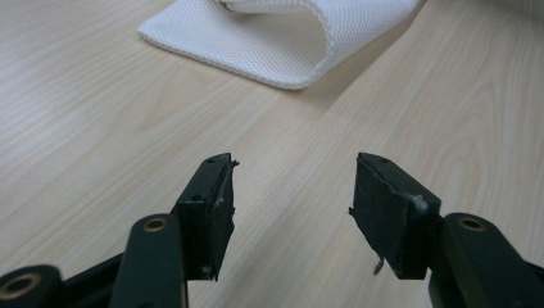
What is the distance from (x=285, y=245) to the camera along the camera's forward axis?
145 mm

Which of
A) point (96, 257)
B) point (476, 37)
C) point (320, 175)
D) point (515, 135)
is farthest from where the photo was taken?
point (476, 37)

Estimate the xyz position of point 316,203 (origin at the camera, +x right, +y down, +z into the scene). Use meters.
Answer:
(0.025, 0.028, 0.161)

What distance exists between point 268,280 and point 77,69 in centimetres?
20.0

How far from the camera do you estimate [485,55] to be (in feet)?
0.88

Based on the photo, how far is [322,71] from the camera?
20.9 cm

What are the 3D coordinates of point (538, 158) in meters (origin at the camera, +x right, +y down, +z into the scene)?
(0.189, 0.003, 0.197)

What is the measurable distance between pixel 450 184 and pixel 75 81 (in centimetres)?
26.4

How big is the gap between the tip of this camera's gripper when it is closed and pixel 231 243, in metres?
0.06

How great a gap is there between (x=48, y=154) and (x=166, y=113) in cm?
7.0

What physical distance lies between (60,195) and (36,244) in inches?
1.02

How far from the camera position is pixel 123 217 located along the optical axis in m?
0.14

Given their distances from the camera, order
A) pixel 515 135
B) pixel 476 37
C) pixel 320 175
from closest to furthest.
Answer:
1. pixel 320 175
2. pixel 515 135
3. pixel 476 37

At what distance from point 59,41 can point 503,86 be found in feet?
1.23

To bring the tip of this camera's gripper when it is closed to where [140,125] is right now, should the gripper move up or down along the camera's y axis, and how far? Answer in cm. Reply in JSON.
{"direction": "up", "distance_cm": 2.6}

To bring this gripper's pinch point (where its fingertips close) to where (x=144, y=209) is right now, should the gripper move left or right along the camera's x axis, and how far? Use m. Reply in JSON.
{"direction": "left", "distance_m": 0.077}

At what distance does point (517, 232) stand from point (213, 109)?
20.2cm

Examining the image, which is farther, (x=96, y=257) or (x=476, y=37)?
(x=476, y=37)

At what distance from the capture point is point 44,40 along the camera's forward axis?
0.22 meters

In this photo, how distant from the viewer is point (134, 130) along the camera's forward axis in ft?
0.58

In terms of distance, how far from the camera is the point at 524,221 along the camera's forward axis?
0.544 ft

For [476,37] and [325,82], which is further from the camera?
[476,37]

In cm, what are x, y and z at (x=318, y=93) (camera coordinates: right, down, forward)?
(3.6, -4.7, 21.5)

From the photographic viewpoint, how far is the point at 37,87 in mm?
189

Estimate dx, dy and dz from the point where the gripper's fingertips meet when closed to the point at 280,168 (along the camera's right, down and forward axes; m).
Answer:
(-0.005, 0.002, 0.059)

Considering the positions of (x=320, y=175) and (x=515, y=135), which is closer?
(x=320, y=175)

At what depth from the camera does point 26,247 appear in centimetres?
13.1
